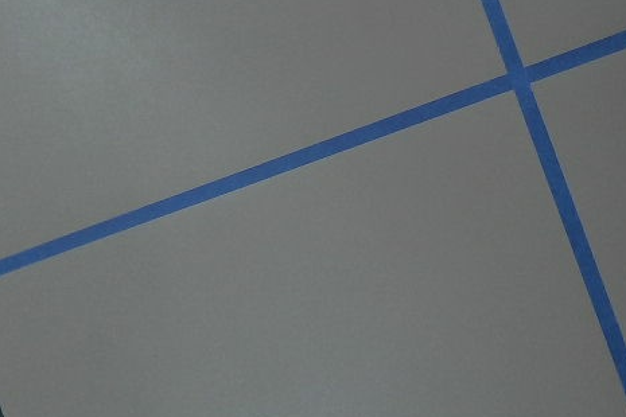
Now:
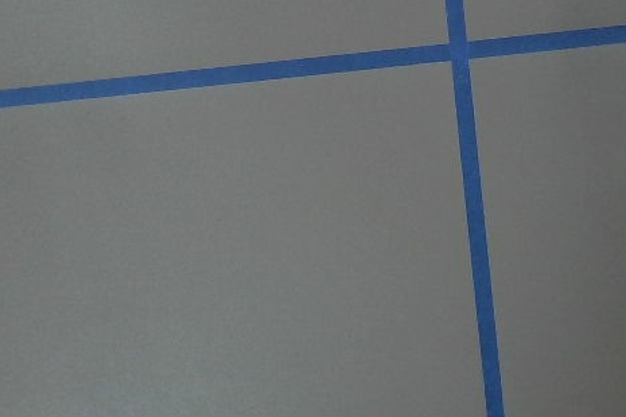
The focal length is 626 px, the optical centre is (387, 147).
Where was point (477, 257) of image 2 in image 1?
[585, 267]
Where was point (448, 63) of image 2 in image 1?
[512, 92]
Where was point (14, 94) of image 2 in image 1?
[141, 213]
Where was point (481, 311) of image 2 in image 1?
[602, 318]
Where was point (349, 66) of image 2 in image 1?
[420, 118]
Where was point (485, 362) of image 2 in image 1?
[618, 366]
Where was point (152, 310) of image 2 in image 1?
[299, 377]
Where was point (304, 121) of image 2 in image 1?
[393, 177]
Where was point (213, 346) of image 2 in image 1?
[360, 399]
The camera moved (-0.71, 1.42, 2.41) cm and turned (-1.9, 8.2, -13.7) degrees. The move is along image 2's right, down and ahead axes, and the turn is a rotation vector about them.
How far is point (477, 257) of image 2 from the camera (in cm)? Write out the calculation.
Same point in image 1: (585, 267)
Lens distortion: small
Corrected for the turn = (585, 267) rotated by (1.9, -8.2, 13.7) degrees = (460, 274)
Disparity in x = 460 - 477 = -17 px
Pixels from centre = 460 - 387 = 73 px
Depth = (focal length × move right - pixels from centre × move ahead) / disparity = (626 × (-0.71) - 73 × 2.41) / (-17) = (-444.46 - 175.93) / (-17) = -620.39 / (-17) = 36.5 cm
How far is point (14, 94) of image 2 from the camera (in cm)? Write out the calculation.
Same point in image 1: (141, 213)
Lens distortion: small
Corrected for the turn = (141, 213) rotated by (1.9, -8.2, 13.7) degrees = (25, 121)
Disparity in y = 121 - 94 = 27 px
Pixels from centre = 121 - 147 = -26 px
Depth = (focal length × move down - pixels from centre × move ahead) / disparity = (626 × 1.42 - (-26) × 2.41) / 27 = (888.92 - (-62.66)) / 27 = 951.58 / 27 = 35.2 cm
